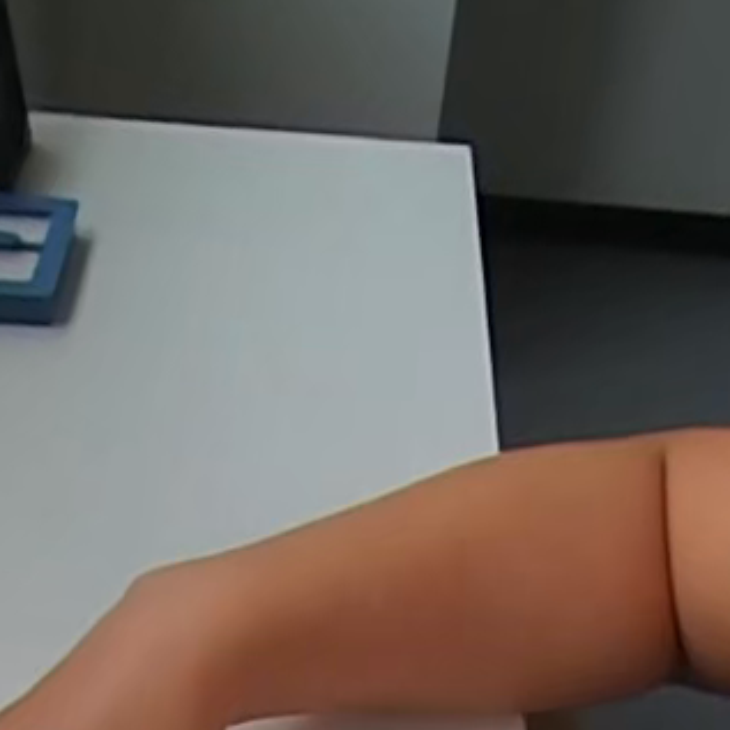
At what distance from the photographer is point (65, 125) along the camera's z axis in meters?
0.731

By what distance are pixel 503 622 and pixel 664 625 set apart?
57 mm

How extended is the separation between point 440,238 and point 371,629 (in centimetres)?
51.3

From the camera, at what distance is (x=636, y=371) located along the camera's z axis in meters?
2.127

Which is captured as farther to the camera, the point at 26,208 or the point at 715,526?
the point at 26,208

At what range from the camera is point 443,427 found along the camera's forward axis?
1052mm

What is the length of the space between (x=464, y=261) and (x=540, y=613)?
51.0 centimetres

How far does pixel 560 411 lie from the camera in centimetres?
207.7

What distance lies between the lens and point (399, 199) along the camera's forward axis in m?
0.805

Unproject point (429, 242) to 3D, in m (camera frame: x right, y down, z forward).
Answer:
(0.042, -0.079, 0.857)

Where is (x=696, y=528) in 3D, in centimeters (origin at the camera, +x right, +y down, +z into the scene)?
(10.5, 5.2, 41.3)

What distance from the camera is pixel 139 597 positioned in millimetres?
355

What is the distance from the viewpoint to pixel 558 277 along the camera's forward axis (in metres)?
1.965

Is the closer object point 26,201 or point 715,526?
point 715,526

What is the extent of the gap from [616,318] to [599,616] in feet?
5.538

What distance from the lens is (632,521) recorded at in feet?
1.366

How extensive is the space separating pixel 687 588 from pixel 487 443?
0.680 metres

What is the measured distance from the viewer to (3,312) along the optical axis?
0.566 metres

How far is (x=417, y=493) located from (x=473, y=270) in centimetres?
50.8

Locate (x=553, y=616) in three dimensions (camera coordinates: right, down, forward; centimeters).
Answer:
(5.9, 7.9, 40.1)
